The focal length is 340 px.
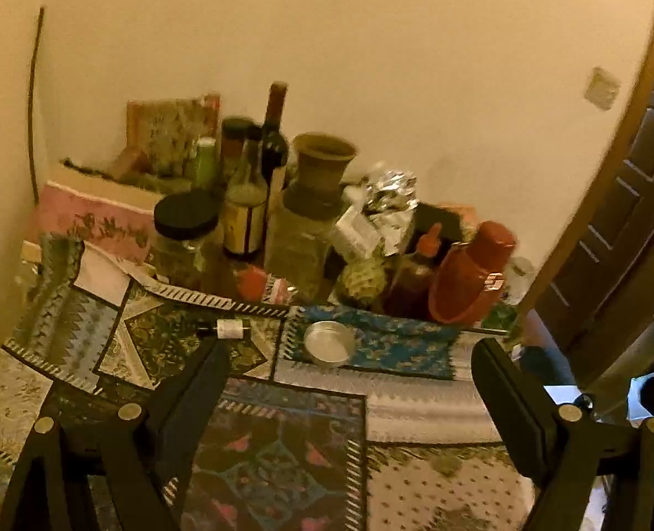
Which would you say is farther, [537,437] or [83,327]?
[83,327]

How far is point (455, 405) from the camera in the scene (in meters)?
0.41

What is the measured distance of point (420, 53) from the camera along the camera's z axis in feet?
1.68

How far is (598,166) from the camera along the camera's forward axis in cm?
61.1

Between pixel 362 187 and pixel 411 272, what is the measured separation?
0.25 meters

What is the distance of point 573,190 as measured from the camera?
2.166ft

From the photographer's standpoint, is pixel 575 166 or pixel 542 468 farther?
pixel 575 166

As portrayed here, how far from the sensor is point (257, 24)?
48.6 cm

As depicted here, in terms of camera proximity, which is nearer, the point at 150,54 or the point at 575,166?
the point at 150,54

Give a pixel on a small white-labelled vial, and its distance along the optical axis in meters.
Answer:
(231,329), 0.436 meters

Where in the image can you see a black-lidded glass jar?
(184, 238)

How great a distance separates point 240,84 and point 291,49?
11.8 cm

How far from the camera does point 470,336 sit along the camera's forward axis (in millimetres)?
471

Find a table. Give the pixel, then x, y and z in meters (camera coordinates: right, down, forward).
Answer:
(422, 420), at (0.119, 0.201, 0.392)

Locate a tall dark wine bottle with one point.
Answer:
(273, 144)

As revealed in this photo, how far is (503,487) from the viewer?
0.32 metres

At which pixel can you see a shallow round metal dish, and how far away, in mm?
(330,343), 457 mm

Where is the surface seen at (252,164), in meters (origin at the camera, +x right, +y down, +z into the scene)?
(-0.109, -0.145, 0.469)

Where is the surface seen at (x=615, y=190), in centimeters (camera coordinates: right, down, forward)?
(135.5, -34.2, 114.5)

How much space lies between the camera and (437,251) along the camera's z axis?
0.47m

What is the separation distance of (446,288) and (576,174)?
0.52 metres

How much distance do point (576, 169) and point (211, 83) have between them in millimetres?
831

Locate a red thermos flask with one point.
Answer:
(471, 277)
